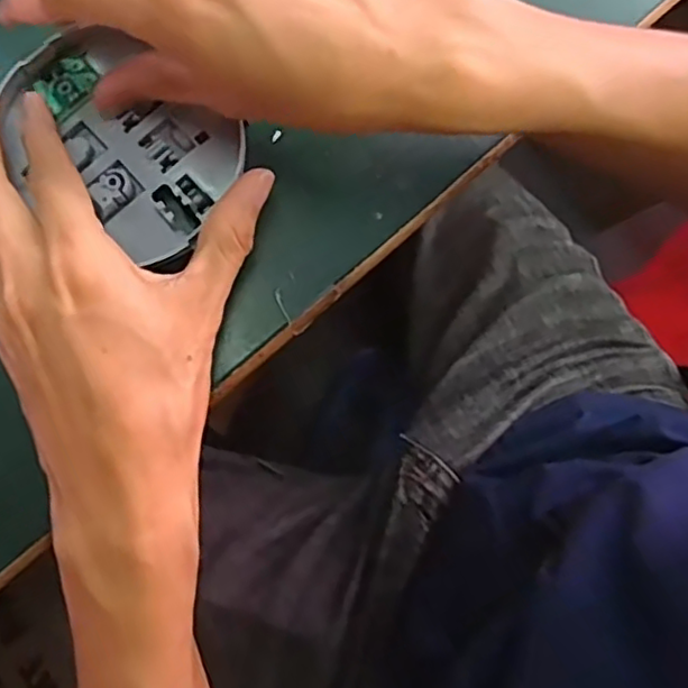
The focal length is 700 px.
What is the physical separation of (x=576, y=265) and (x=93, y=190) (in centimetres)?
40.9

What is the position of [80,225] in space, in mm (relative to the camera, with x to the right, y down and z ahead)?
(-93, -42, 236)

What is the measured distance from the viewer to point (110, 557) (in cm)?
24.1

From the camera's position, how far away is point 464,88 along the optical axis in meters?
0.232

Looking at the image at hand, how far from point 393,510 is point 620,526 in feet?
0.498

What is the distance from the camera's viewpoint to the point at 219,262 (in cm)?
26.3

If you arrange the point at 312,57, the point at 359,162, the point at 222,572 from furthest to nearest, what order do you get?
1. the point at 222,572
2. the point at 359,162
3. the point at 312,57

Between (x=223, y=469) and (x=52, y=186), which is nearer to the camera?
(x=52, y=186)

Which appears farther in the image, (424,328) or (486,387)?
(424,328)

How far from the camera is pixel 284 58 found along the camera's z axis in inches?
8.49

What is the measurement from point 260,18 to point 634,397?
409mm

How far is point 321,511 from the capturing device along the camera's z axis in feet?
1.672

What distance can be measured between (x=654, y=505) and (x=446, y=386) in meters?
0.170

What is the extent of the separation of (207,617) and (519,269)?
33.4 cm

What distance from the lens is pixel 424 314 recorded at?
0.569 m

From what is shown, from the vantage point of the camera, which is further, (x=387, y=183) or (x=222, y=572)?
(x=222, y=572)

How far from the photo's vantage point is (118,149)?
0.278 m

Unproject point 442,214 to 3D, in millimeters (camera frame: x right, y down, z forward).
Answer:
(81, -109, 585)

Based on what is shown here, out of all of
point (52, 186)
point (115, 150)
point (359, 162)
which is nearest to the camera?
point (52, 186)

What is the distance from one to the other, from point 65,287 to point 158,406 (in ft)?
0.170

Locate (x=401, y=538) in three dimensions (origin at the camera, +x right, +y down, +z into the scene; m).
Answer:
(0.035, 0.124, 0.482)

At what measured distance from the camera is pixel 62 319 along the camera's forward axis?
0.750 feet

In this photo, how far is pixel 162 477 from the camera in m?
0.242
